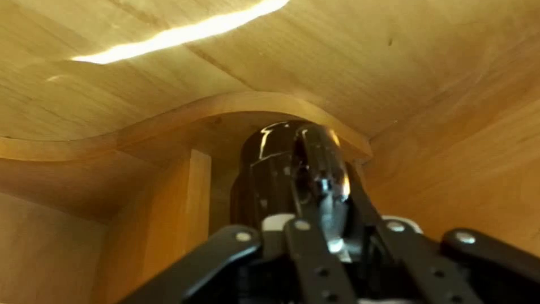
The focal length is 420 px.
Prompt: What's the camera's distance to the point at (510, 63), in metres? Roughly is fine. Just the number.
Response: 0.26

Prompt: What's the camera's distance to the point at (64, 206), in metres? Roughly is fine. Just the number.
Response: 0.34

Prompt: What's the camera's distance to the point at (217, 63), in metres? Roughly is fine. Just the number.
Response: 0.26

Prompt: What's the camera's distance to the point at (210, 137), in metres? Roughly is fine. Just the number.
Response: 0.29

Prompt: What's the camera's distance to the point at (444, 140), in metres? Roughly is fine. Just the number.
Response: 0.28

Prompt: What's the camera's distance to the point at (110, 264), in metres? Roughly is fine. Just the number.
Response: 0.32

